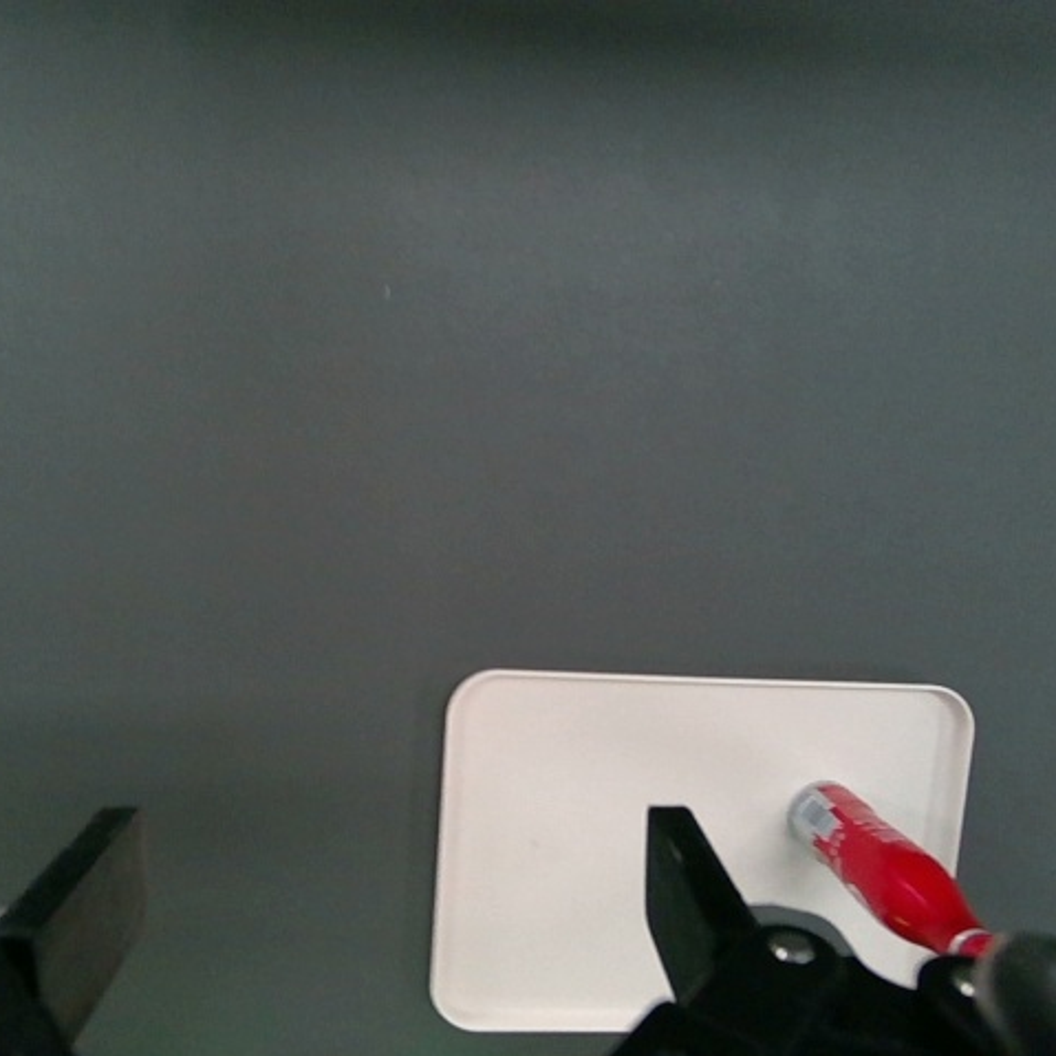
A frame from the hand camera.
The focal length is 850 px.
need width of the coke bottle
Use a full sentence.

The width of the coke bottle is 49 millimeters.

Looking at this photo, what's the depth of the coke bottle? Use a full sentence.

The picture puts the coke bottle at a depth of 509 millimeters.

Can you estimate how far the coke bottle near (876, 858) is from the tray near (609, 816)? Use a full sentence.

The actual distance between the tray and the coke bottle is close to 170 millimeters.

